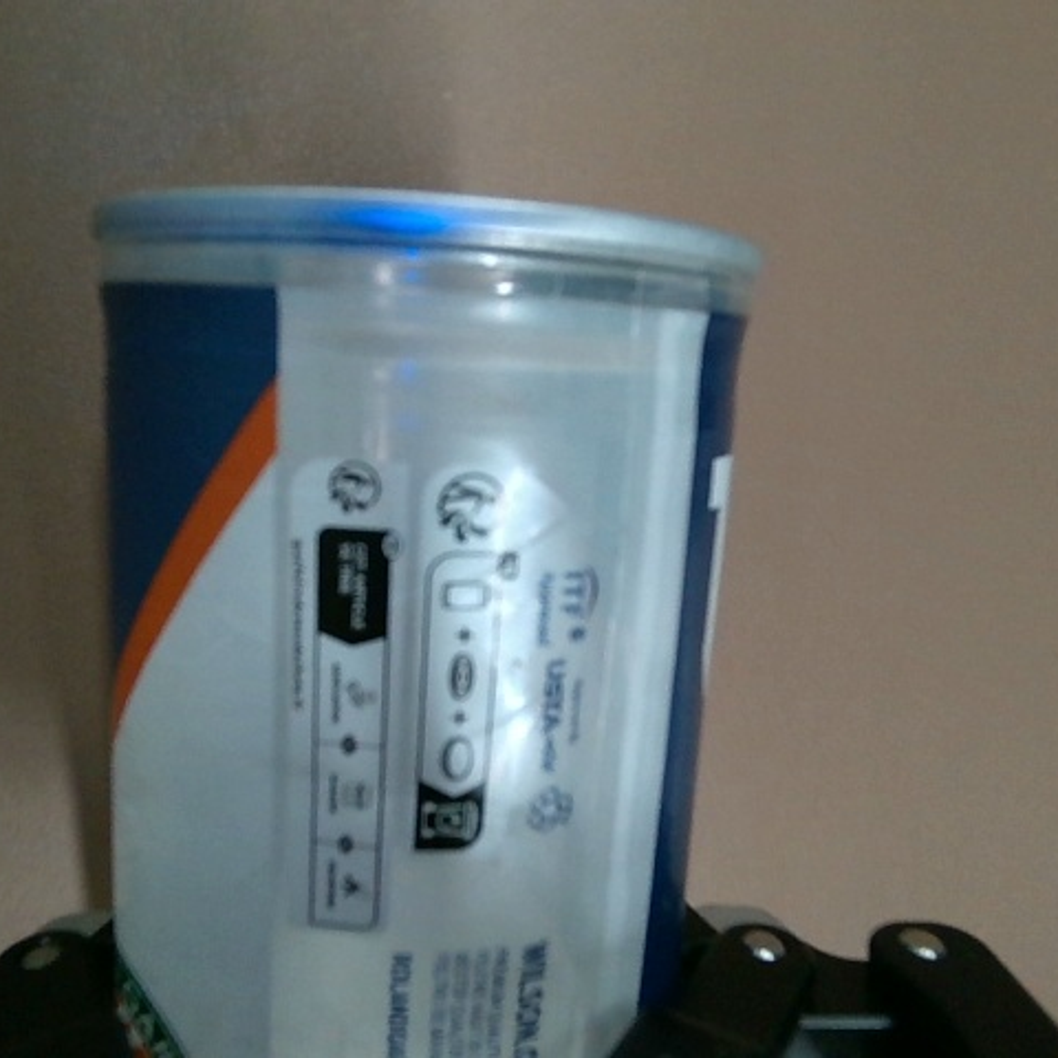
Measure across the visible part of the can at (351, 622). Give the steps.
True span ≈ 6.7 cm
Opposite edges: (113, 622), (710, 622)
Span in the image = 710 - 113 = 597 px
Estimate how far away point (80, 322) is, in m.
0.161
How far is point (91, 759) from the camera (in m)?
0.169
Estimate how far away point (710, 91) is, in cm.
19.7
